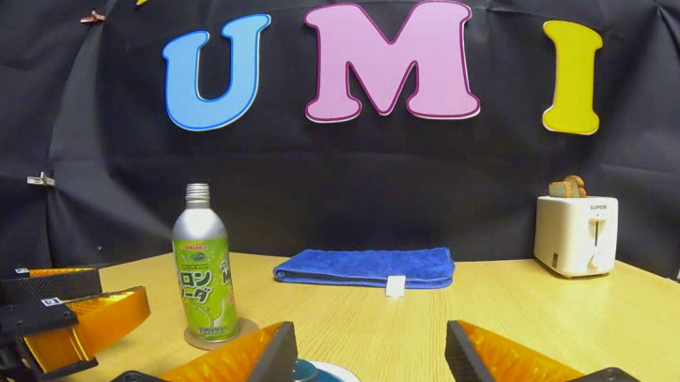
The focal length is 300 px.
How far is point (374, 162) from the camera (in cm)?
69.3
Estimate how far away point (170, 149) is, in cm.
76.6
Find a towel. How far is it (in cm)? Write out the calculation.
Pixel: (329, 267)
Edges: (274, 268), (453, 268)
Size in pixels = 453 - 274 = 179 px
Real size ~ 36.6 cm
Depth = focal length * real size / size in pixels = 300 * 36.6 / 179 = 61.3 cm
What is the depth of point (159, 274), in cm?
54.3
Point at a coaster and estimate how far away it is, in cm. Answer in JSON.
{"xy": [245, 326], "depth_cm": 34.4}
